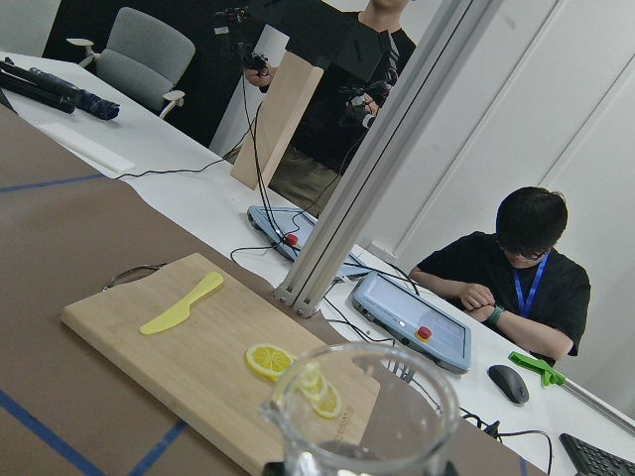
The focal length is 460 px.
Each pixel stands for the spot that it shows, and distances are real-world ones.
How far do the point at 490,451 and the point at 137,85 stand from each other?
2.482 meters

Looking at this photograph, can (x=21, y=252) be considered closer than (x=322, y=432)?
No

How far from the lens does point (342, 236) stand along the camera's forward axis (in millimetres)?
647

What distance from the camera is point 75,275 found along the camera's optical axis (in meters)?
0.548

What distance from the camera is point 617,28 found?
2.072 meters

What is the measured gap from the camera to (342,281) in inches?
44.57

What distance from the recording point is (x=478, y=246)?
1618 mm

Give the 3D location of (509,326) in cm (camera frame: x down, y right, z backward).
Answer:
(28.1, 59.3, -142.6)

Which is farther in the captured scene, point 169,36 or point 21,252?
point 169,36

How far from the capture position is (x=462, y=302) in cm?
149.0

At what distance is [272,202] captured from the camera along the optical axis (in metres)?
1.357

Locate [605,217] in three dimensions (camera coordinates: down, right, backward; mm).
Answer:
(-94, 1425, -2274)

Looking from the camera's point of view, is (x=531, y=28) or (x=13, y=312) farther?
(x=531, y=28)

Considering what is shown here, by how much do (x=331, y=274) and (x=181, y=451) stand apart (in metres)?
0.321

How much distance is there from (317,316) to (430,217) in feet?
6.319

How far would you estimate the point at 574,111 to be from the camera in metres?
2.200

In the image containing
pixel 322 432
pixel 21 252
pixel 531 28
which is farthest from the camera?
pixel 531 28

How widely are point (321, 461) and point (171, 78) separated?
8.808 ft

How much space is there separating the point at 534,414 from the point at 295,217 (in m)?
0.744

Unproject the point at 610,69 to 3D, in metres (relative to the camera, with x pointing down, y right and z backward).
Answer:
(-0.774, 1.354, -2.119)

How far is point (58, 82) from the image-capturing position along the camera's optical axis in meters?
1.177

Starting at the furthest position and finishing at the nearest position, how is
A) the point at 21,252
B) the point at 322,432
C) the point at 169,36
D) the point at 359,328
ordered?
the point at 169,36
the point at 359,328
the point at 21,252
the point at 322,432

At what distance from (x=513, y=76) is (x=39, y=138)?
83.22 inches
